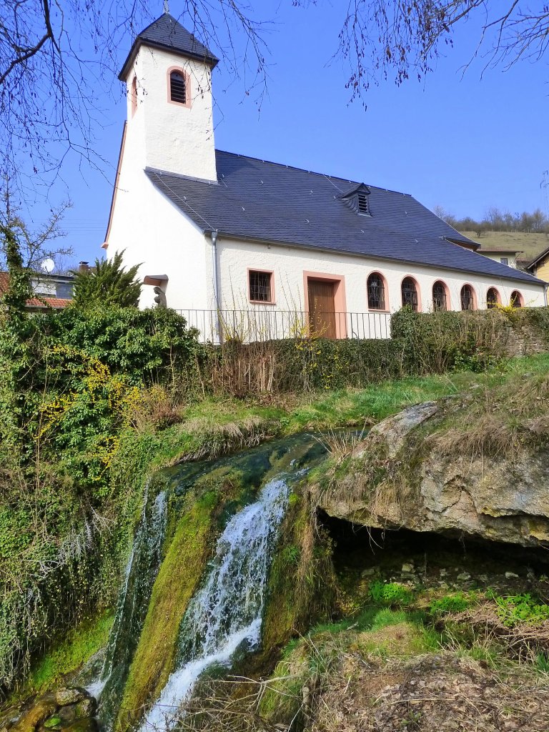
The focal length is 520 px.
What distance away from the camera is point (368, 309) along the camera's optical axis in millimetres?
17875

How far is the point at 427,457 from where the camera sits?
477 cm

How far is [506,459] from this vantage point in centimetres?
424

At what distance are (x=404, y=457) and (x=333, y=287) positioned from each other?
13.0 metres

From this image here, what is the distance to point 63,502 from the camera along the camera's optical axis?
791cm

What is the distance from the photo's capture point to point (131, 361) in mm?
9648

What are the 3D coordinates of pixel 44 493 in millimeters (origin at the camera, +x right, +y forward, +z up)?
(-3492, 7895, -1939)

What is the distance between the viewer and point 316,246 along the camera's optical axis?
16.5m

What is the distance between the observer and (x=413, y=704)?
3045mm

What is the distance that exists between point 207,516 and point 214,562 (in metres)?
0.61

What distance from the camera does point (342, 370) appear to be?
1155cm

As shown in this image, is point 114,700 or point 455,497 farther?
point 114,700

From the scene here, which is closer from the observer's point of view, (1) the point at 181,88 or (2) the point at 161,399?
(2) the point at 161,399

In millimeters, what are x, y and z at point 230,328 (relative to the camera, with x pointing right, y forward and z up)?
(-1026, 12125, 876)

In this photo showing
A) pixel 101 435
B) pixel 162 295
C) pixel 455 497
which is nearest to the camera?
pixel 455 497

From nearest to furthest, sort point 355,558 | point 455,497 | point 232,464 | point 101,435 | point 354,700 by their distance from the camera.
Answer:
point 354,700 < point 455,497 < point 355,558 < point 232,464 < point 101,435

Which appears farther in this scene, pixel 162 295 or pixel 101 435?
pixel 162 295

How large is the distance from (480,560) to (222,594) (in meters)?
2.58

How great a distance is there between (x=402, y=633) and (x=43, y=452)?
251 inches

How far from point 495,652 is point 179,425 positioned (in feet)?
20.0

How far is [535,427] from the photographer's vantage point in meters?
4.19

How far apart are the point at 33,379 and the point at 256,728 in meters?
6.70

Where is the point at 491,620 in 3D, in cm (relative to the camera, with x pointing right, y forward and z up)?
(165, 395, -194)
